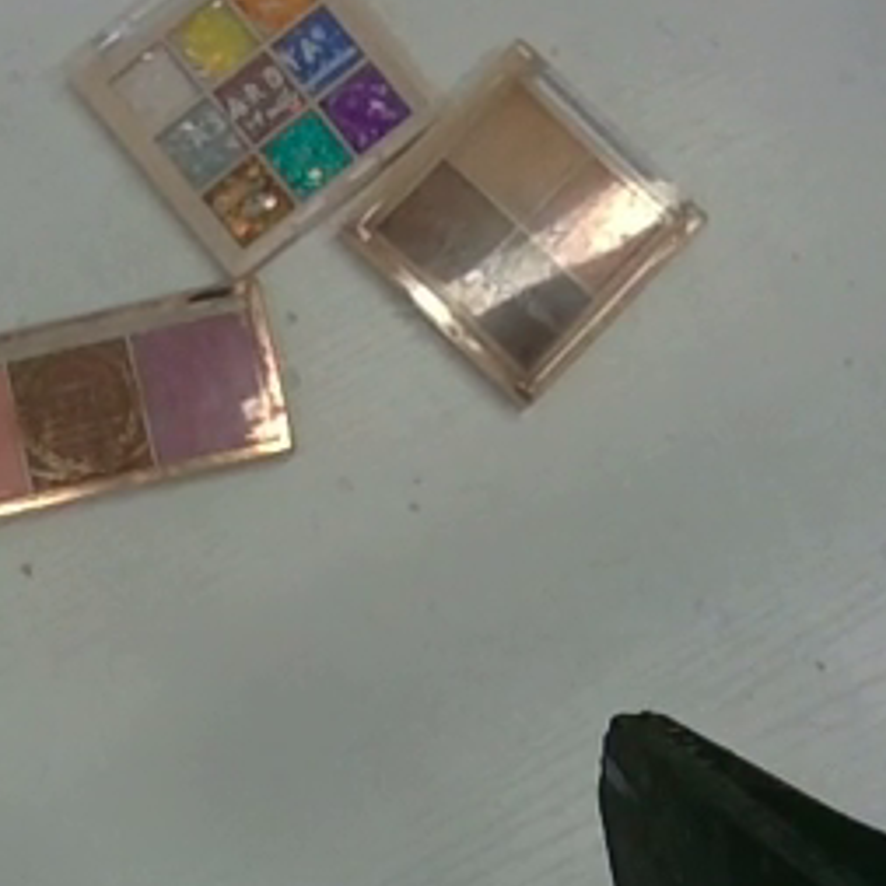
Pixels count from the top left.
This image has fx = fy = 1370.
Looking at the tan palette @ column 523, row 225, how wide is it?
6.7 cm

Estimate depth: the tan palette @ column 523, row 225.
35.2 cm

